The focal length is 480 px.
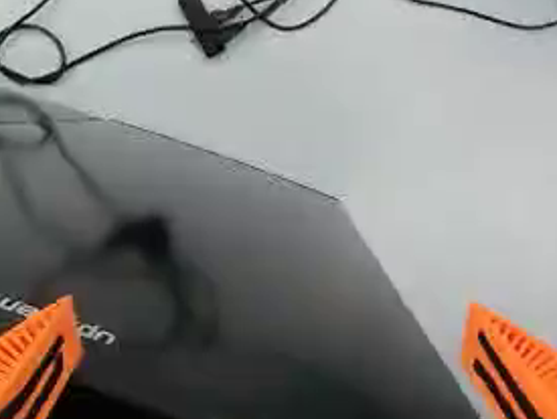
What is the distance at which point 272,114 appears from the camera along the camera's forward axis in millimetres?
927

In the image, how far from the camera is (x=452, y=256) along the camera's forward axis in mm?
971

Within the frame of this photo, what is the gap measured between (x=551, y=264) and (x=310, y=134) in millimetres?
548

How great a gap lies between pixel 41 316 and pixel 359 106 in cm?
83.3

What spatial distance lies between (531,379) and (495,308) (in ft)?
3.081

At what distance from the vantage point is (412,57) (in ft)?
2.985

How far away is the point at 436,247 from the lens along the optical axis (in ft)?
3.177

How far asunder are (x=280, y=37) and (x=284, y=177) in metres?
0.261

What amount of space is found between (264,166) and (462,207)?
397 mm

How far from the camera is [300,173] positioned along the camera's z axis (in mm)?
946

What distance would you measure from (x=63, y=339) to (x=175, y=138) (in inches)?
31.46

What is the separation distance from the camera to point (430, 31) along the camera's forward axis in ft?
2.957

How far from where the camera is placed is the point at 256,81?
0.917 meters

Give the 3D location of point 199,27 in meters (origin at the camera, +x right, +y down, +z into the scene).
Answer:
(-0.144, -0.332, 0.880)

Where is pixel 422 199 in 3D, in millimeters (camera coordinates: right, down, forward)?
(281, -20, 953)

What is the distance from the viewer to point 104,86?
919mm

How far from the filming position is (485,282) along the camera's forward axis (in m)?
0.979

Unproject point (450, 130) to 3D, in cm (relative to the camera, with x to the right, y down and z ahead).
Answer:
(32.9, -15.1, 93.3)
